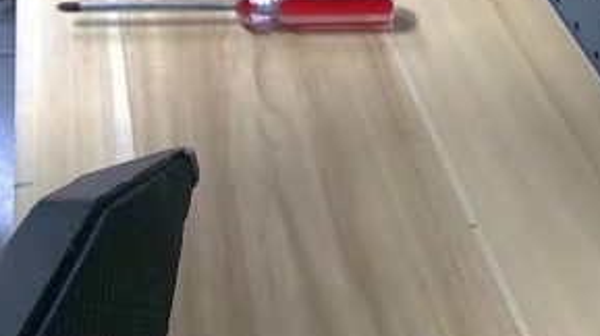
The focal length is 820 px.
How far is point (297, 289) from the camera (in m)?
0.333
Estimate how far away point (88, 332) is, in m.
0.072
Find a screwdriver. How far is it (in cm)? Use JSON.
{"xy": [293, 7], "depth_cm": 44.3}
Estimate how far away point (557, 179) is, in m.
0.379
